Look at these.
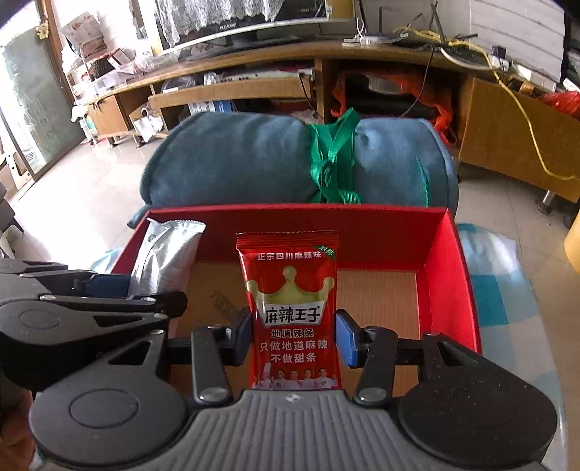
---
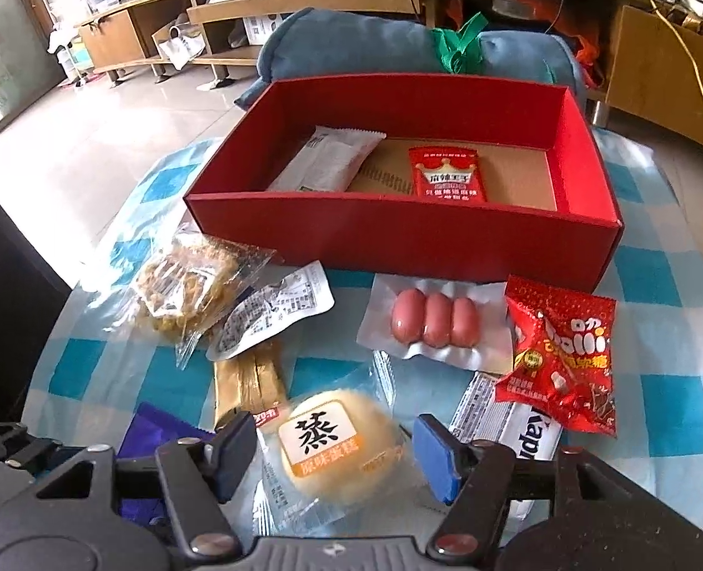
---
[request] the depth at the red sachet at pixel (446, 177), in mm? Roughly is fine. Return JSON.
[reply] {"value_mm": 320}
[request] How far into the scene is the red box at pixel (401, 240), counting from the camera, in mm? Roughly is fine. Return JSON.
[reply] {"value_mm": 252}
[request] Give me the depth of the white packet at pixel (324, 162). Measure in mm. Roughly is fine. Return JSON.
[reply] {"value_mm": 339}
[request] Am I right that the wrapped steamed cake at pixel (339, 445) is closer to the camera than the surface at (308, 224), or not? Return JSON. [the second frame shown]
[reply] {"value": true}
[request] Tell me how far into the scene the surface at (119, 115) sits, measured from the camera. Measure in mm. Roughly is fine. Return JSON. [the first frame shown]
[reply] {"value_mm": 1069}
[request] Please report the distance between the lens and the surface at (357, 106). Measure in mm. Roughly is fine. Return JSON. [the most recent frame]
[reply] {"value_mm": 367}
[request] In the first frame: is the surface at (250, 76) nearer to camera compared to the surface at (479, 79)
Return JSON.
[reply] {"value": false}
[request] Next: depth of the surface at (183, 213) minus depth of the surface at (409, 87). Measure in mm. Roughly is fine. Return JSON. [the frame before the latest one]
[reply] {"value_mm": -329}
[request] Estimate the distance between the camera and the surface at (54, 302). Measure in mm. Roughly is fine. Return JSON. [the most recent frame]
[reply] {"value_mm": 432}
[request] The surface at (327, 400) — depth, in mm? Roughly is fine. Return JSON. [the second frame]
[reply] {"value_mm": 192}
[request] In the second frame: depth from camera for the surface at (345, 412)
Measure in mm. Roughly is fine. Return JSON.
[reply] {"value_mm": 185}
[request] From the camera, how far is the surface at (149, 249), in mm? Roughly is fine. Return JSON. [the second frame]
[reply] {"value_mm": 343}
